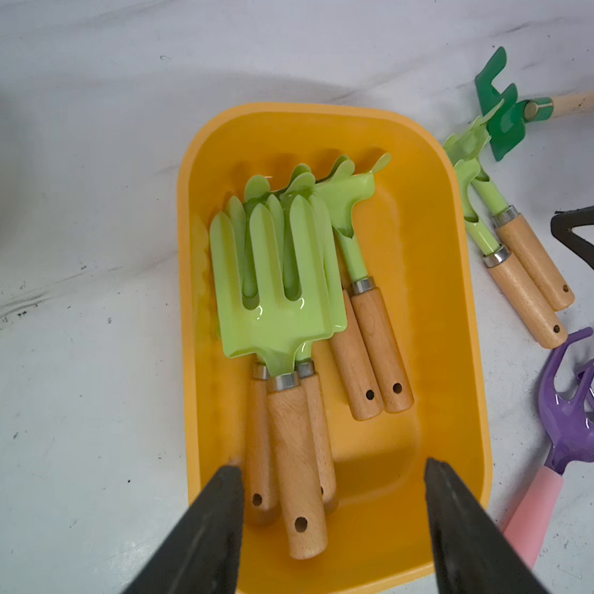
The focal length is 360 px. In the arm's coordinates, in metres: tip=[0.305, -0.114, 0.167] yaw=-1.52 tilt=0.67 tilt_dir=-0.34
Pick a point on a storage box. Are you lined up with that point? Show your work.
Storage box: pixel (192, 340)
Going straight down, the gripper lands at: (265, 396)
Offset right in the image ≈ -0.039 m
Offset up in the image ≈ 0.031 m
Image right, in the arm's axes = (cos(yaw), sin(yaw)) = (cos(-1.52), sin(-1.52)) = (0.051, -0.999)
Image up, in the arm's axes = (-sin(yaw), cos(yaw)) = (0.999, 0.051)
Move = offset right × image right + offset up × image up = -0.039 × (0.051, -0.999) + 0.031 × (0.999, 0.051) = (0.029, 0.041) m
Target = tip + move = (0.305, -0.114) + (0.029, 0.041) = (0.334, -0.073) m
Length of the move = √(0.029² + 0.041²) = 0.050 m
Lined up (within 0.02 m)? 0.050 ≥ 0.02, so no
